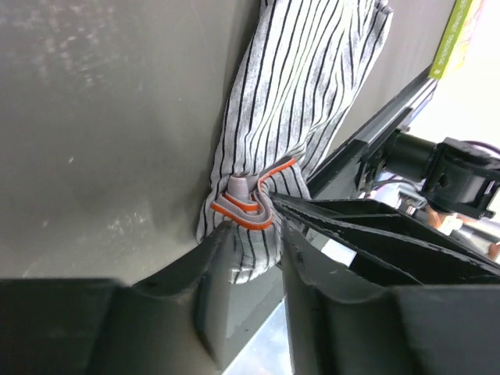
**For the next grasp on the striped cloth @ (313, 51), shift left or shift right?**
Right

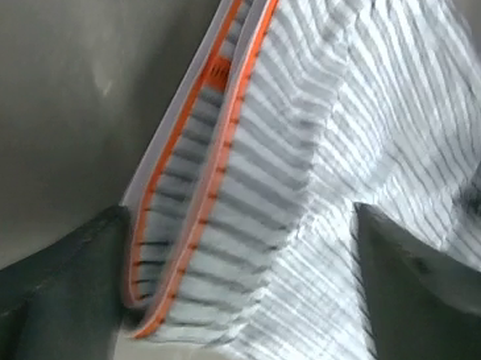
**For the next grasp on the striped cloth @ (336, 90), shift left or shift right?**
Right

